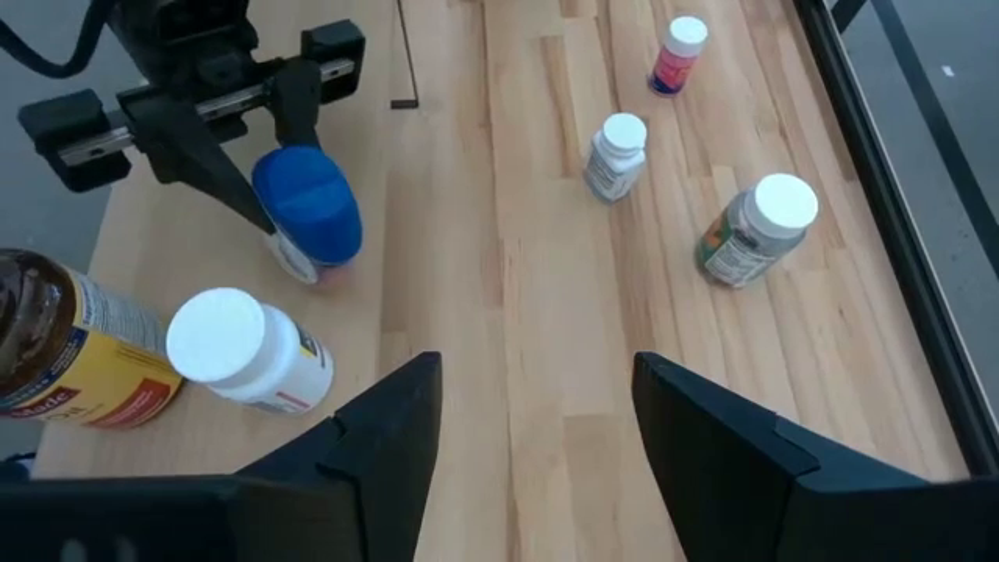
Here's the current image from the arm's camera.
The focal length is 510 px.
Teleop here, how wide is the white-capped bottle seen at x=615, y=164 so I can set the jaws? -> 0.049 metres.
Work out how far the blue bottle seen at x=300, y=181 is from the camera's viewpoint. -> 0.248 metres.
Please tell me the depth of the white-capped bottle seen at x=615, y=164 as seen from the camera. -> 0.470 metres.
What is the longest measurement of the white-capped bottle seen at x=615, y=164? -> 0.087 metres.
